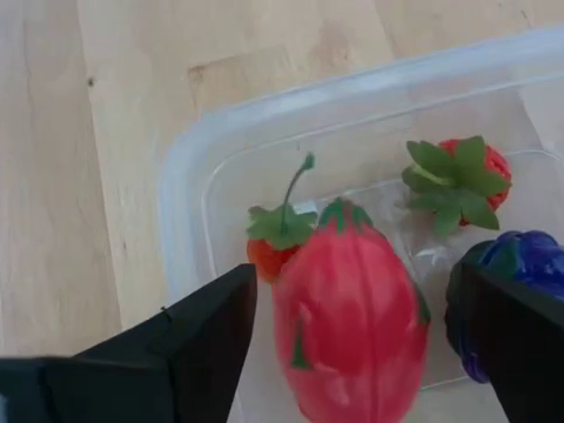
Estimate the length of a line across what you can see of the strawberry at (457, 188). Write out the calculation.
True size ≈ 2.9 cm
Opposite edges: (454, 140), (460, 224)
Size in the image = √((460 - 454)² + (224 - 140)²) = 84 px
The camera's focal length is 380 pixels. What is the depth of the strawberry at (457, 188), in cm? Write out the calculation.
Depth = focal length · true size / size in the image = 380 · 2.9 / 84 = 13.1 cm
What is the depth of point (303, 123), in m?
0.17
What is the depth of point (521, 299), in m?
0.08
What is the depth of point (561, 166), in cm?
16.0
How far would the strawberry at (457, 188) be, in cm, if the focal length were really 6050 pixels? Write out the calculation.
Depth = focal length · true size / size in the image = 6050 · 2.9 / 84 = 208.9 cm
